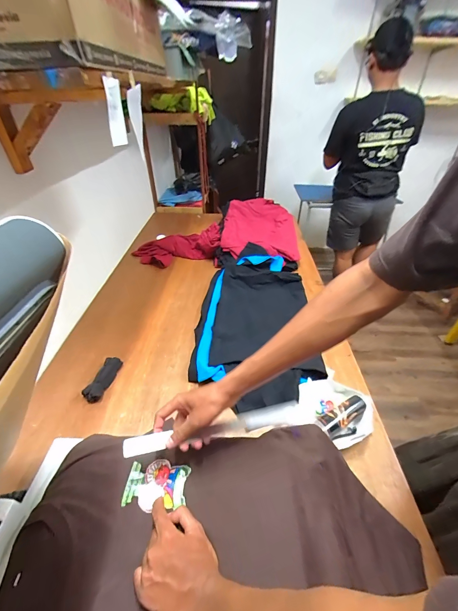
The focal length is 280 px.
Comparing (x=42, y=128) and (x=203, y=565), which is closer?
(x=203, y=565)

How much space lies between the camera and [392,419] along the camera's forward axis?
1517 millimetres

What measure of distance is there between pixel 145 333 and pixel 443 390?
179.6 cm

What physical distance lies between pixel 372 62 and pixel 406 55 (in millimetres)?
169

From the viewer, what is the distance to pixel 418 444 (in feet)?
2.097

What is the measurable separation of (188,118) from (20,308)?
158.2 centimetres

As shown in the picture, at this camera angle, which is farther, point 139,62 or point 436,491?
point 139,62

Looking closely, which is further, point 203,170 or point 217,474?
point 203,170

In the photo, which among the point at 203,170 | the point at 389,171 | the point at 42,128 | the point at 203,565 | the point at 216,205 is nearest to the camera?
the point at 203,565

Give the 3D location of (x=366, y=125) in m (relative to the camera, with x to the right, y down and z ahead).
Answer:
(0.755, -0.991, 1.495)

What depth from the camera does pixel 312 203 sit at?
203.6cm

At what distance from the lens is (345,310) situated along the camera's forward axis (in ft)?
1.266

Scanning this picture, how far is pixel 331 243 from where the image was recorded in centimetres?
206.0

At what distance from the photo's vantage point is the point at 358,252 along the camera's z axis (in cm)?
207.5

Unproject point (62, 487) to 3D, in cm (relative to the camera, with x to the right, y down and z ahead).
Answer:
(-27.5, 30.0, 46.1)

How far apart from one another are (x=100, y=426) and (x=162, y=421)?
0.902 feet

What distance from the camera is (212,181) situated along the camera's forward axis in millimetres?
2233

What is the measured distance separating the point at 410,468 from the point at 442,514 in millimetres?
149

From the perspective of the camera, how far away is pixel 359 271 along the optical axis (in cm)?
38.0

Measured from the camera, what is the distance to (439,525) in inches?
19.27

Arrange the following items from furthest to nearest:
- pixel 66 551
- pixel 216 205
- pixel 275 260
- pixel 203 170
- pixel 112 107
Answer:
pixel 216 205
pixel 203 170
pixel 275 260
pixel 112 107
pixel 66 551

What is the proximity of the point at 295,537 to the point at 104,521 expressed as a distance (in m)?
0.295

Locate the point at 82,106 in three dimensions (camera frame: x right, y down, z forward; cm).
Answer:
(-32.9, -44.7, 61.7)
